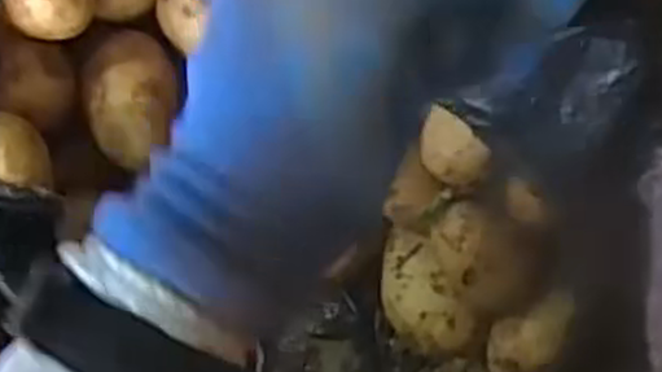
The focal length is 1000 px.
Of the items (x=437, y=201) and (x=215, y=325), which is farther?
(x=437, y=201)

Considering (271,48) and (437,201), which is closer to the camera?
(271,48)

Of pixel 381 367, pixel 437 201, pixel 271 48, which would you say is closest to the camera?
pixel 271 48

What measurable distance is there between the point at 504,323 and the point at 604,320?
0.139 m

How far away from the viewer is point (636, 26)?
0.474 metres

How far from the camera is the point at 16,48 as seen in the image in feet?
1.910

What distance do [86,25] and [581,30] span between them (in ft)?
0.955

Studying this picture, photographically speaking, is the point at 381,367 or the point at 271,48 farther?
the point at 381,367

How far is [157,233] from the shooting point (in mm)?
258

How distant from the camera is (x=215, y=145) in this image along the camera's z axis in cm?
26.3

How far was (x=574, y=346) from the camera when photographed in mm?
451

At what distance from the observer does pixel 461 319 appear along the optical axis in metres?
0.599

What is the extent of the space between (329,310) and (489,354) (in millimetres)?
118

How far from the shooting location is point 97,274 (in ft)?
0.838

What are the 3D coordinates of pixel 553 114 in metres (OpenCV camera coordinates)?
(0.111, -0.036, 0.495)

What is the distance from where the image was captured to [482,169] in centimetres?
55.2

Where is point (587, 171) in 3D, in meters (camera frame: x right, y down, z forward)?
(0.128, -0.007, 0.494)

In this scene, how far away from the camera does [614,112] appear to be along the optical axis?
1.560 ft

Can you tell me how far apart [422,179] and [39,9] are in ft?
0.768

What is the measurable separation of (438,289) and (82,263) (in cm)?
37.2

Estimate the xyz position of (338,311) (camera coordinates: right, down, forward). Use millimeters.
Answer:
(5, 84, 668)

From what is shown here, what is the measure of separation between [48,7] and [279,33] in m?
0.352

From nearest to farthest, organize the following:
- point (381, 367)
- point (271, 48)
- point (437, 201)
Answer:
1. point (271, 48)
2. point (437, 201)
3. point (381, 367)
